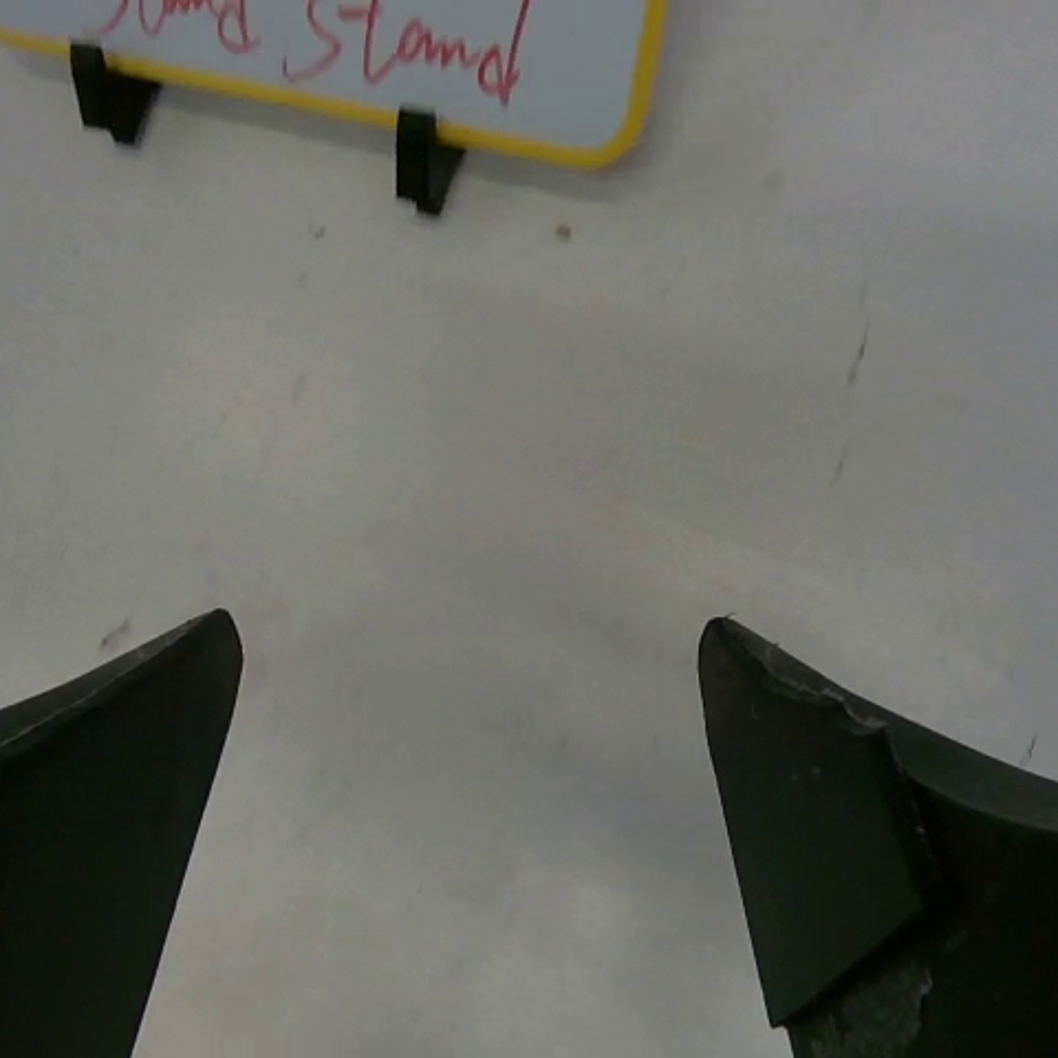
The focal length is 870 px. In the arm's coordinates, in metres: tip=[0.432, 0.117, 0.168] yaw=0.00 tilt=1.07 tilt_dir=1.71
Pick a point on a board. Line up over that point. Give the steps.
Board: at (534, 78)
Where the gripper would land: (596, 660)
Offset right in the picture ≈ -0.011 m
Offset up in the picture ≈ 0.188 m
Picture right, in the arm's axes = (cos(yaw), sin(yaw)) = (cos(0.00), sin(0.00)) = (1.000, 0.000)
Picture up, in the arm's axes = (-sin(yaw), cos(yaw)) = (0.000, 1.000)
Move = offset right × picture right + offset up × picture up = -0.011 × (1.000, 0.000) + 0.188 × (0.000, 1.000) = (-0.011, 0.188) m
New position = tip + move = (0.432, 0.117) + (-0.011, 0.188) = (0.421, 0.305) m
Length of the move = √((-0.011)² + 0.188²) = 0.188 m
Lined up already (within 0.02 m)? 0.188 ≥ 0.02, so no
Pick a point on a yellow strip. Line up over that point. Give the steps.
Yellow strip: at (646, 65)
Where the gripper would land: (596, 660)
Offset right in the picture ≈ 0.026 m
Offset up in the picture ≈ 0.184 m
Picture right, in the arm's axes = (cos(yaw), sin(yaw)) = (cos(0.00), sin(0.00)) = (1.000, 0.000)
Picture up, in the arm's axes = (-sin(yaw), cos(yaw)) = (0.000, 1.000)
Move = offset right × picture right + offset up × picture up = 0.026 × (1.000, 0.000) + 0.184 × (0.000, 1.000) = (0.026, 0.184) m
New position = tip + move = (0.432, 0.117) + (0.026, 0.184) = (0.458, 0.301) m
Length of the move = √(0.026² + 0.184²) = 0.186 m
Lined up already (within 0.02 m)? 0.186 ≥ 0.02, so no
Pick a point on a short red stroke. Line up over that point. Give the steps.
Short red stroke: at (241, 42)
Where the gripper would land: (596, 660)
Offset right in the picture ≈ -0.124 m
Offset up in the picture ≈ 0.228 m
Picture right, in the arm's axes = (cos(yaw), sin(yaw)) = (cos(0.00), sin(0.00)) = (1.000, 0.000)
Picture up, in the arm's axes = (-sin(yaw), cos(yaw)) = (0.000, 1.000)
Move = offset right × picture right + offset up × picture up = -0.124 × (1.000, 0.000) + 0.228 × (0.000, 1.000) = (-0.124, 0.228) m
New position = tip + move = (0.432, 0.117) + (-0.124, 0.228) = (0.308, 0.345) m
Length of the move = √((-0.124)² + 0.228²) = 0.260 m
Lined up already (within 0.02 m)? 0.260 ≥ 0.02, so no
